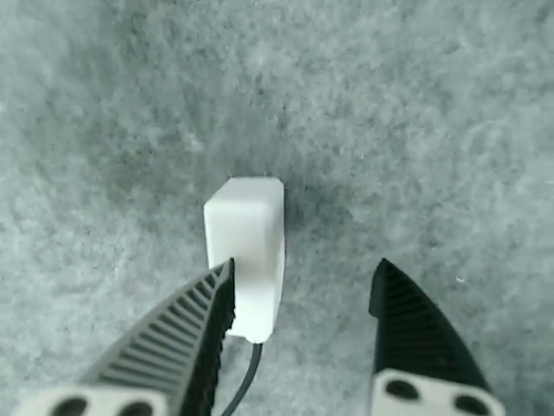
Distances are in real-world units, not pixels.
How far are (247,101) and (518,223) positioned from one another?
98mm

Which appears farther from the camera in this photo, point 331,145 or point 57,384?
point 57,384

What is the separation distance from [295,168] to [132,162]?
5.5 cm

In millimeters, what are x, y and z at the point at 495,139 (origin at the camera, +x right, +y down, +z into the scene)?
(71, -20, 123)

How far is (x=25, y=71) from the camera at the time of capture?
0.401ft

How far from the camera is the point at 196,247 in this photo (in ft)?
0.470

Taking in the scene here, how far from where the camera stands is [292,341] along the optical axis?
0.511 ft

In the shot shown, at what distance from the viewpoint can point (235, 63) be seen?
0.119 m

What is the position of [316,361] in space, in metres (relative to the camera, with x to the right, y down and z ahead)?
(0.019, 0.063, 0.159)

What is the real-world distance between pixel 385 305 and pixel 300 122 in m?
0.060

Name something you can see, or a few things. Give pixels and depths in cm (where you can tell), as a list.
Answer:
- thin black cord [245, 382]
- grey felt mat [416, 104]: 12.1 cm
- white rectangular plastic socket block [248, 247]

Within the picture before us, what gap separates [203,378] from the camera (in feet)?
0.284

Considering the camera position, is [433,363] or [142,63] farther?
[142,63]

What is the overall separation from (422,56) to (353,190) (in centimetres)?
4.5

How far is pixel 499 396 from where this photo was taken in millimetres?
153

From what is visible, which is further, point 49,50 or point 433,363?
point 49,50

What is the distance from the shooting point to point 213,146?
12.9 centimetres

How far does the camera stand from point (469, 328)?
146 mm
